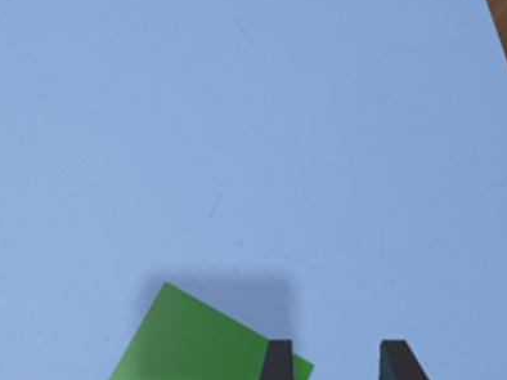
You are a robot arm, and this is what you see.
> Can you tell me the distance from the gripper's fingers to the point at x=43, y=66?
(1) 0.906 m
(2) 0.263 m
(3) 0.600 m
(4) 0.397 m
2
